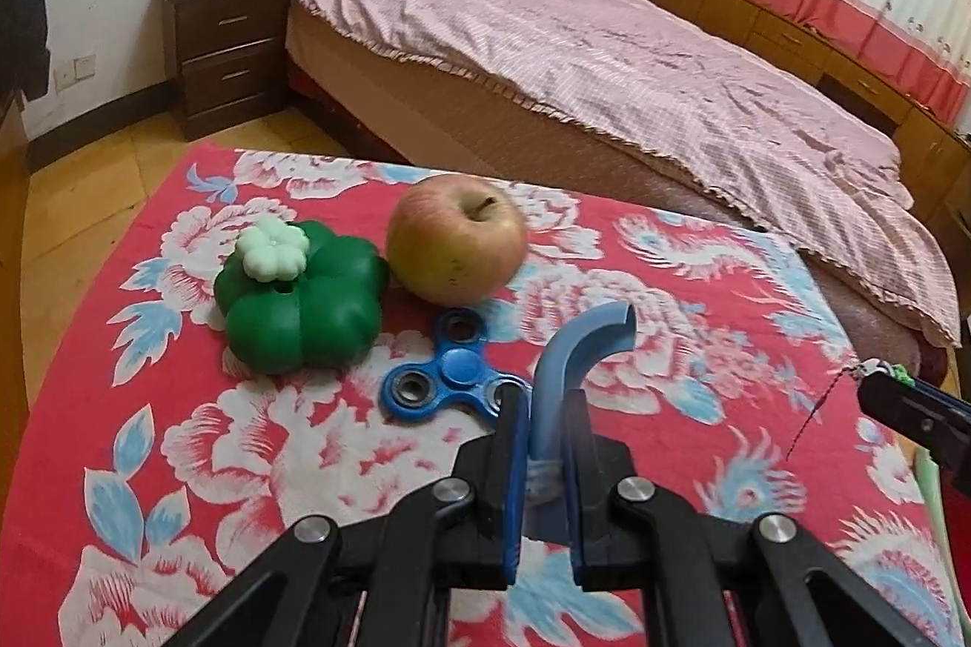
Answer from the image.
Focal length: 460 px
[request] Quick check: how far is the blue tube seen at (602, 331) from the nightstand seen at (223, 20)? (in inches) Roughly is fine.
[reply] Somewhere around 60 inches.
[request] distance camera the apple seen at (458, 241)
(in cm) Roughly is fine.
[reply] 21 centimetres or so.
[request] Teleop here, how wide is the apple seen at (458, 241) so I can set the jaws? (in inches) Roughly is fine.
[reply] 3 inches or so.
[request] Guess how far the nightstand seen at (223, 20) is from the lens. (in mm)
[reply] Roughly 932 millimetres from the viewpoint.
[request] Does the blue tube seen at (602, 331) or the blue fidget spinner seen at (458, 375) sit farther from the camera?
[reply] The blue fidget spinner is further away.
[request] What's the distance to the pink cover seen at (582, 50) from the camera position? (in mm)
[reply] About 871 millimetres from the camera.
